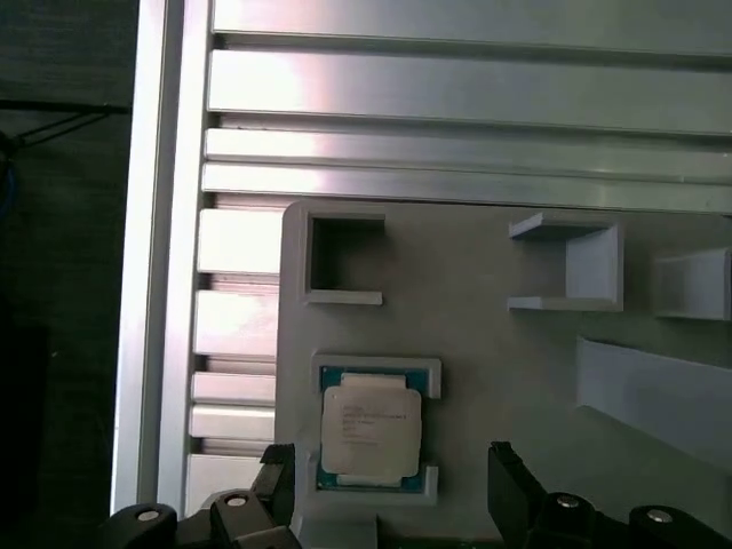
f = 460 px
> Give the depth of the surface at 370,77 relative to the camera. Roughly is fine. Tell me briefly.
I'd estimate 0.22 metres.
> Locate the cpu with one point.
368,429
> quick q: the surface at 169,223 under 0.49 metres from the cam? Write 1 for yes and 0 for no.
1
